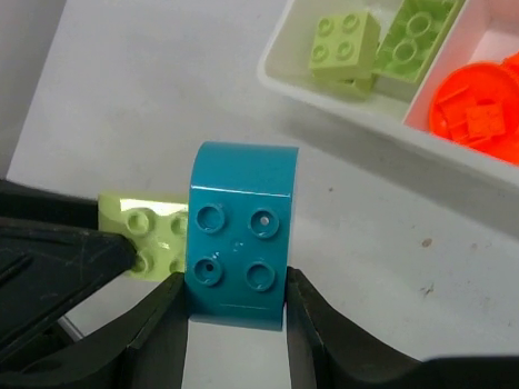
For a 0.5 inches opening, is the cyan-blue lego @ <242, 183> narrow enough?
No.

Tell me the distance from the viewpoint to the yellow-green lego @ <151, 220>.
The depth is 15.7 centimetres.

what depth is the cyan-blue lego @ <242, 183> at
It's roughly 13.1 centimetres from the lens.

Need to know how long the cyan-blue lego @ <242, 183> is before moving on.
5.7 centimetres, roughly.

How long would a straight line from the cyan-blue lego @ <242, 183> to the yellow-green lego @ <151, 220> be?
~4.4 centimetres

